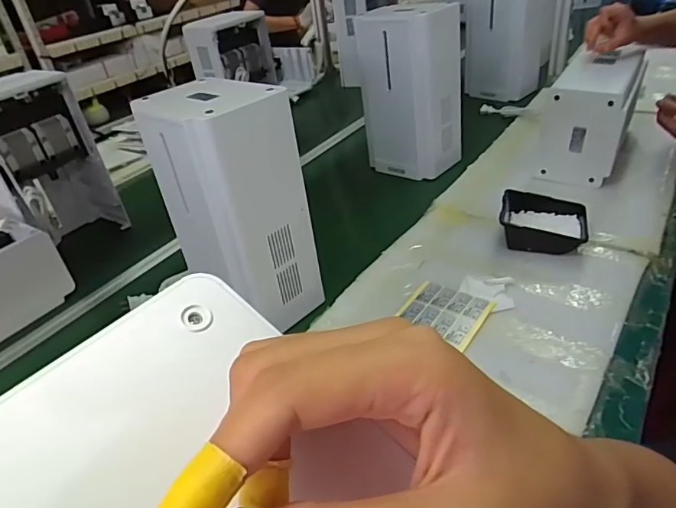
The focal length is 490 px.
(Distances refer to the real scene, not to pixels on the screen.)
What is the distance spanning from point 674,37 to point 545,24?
0.450 metres

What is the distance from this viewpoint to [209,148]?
58.1 cm

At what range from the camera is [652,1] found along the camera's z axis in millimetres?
2062

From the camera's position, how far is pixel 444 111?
1107 millimetres

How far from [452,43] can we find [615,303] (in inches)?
24.71

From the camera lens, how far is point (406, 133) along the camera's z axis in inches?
43.44

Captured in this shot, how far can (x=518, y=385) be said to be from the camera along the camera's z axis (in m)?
0.622

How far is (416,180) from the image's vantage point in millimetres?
1151

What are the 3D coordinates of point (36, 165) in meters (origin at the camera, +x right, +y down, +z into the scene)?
(-0.593, -0.173, 0.959)

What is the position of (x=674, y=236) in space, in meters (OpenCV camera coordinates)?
(0.578, -0.031, 0.841)

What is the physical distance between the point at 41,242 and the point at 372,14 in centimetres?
78.9

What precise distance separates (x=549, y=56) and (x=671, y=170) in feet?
2.069

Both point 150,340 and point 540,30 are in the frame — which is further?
point 540,30

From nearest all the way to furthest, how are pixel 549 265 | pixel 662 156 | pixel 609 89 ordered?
pixel 549 265
pixel 609 89
pixel 662 156

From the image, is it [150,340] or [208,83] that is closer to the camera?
[150,340]

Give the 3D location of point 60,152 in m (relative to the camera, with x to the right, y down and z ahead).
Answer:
(-0.559, -0.204, 0.986)

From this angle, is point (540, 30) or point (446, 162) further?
point (540, 30)

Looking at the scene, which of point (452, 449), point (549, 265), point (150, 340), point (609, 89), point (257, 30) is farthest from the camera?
point (257, 30)

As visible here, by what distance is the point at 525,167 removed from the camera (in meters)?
1.042

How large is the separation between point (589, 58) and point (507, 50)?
0.409 metres

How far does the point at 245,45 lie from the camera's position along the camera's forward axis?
134.0cm

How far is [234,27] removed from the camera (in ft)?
4.338

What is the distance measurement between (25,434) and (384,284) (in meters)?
0.658
